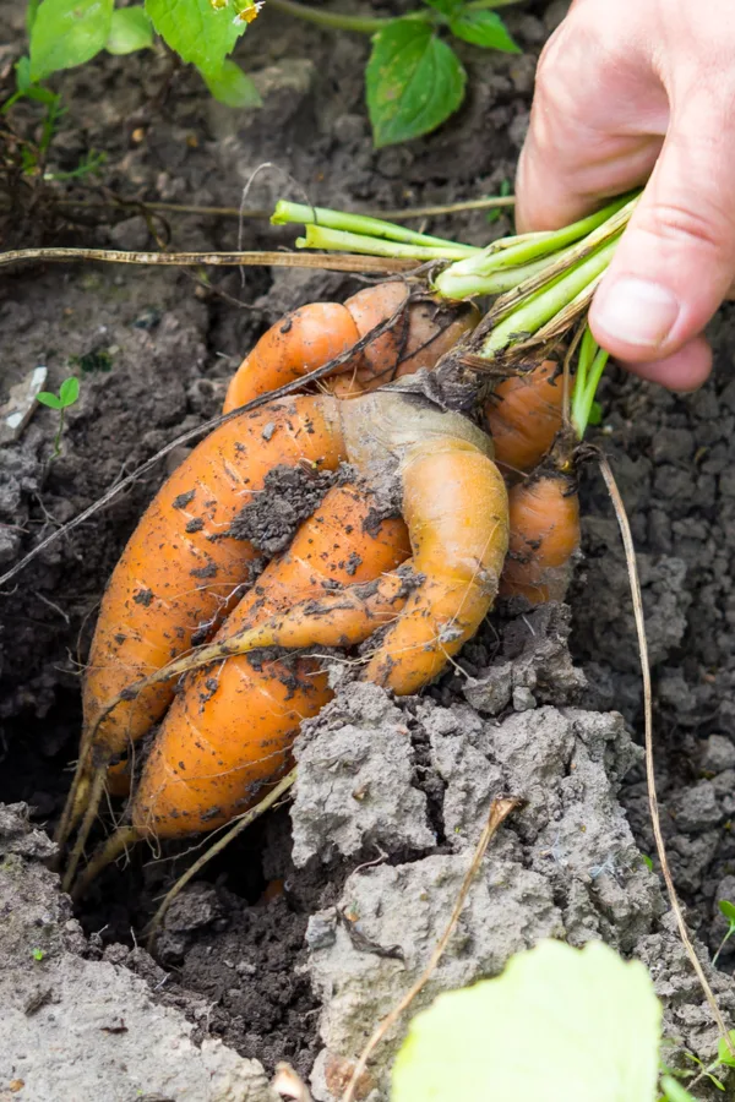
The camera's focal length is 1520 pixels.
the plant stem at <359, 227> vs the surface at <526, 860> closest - The surface at <526, 860>
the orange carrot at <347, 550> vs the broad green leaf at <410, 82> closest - The orange carrot
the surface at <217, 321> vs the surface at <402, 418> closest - The surface at <402, 418>
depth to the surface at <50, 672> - 34 cm
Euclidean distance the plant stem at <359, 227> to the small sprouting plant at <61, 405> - 8 cm
